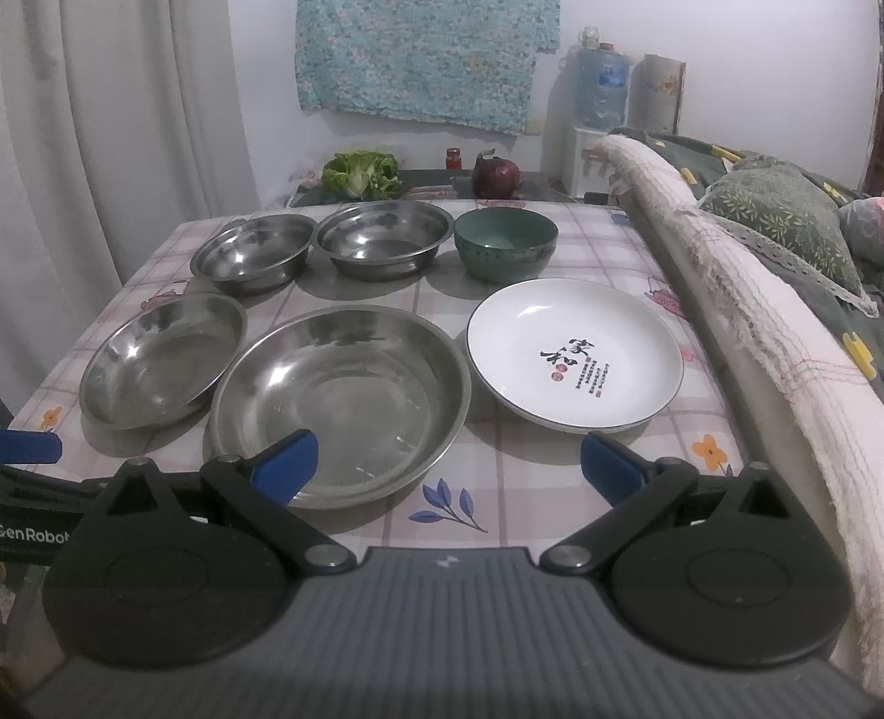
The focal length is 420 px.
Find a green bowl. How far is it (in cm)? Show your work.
Location: (520, 253)
Opposite edges: (456, 245), (555, 245)
Span in the image = 555 - 456 = 99 px
Actual span ≈ 10.4 cm
Depth = focal length × actual span / span in the image = 420 × 10.4 / 99 = 44.1 cm
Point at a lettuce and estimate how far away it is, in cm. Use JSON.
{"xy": [360, 173], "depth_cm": 77.2}
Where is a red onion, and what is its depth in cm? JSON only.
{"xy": [495, 178], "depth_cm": 73.5}
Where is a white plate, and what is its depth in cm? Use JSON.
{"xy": [575, 355], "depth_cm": 35.0}
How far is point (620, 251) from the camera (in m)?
0.518
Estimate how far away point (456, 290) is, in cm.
44.8
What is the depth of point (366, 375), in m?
0.346
